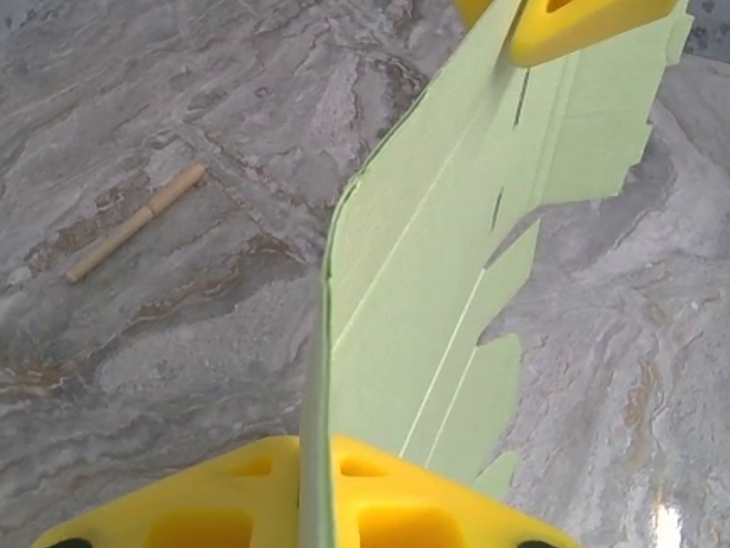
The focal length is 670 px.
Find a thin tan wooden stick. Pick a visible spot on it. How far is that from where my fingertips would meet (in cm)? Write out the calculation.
Where the fingertips would meet: at (303, 474), depth ≈ 9.3 cm
Thin tan wooden stick: at (186, 180), depth ≈ 54.0 cm
Ahead = object depth - fingertip depth = 54.0 - 9.3 = 44.7 cm
Right of the fingertips ≈ -8.8 cm
Down from the fingertips ≈ -7.1 cm
Straight-line distance = √(ahead² + right² + down²) = √(44.7² + (-8.8)² + (-7.1)²) = 46.1 cm
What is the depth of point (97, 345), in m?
0.448
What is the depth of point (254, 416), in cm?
41.7
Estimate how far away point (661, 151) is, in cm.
56.9
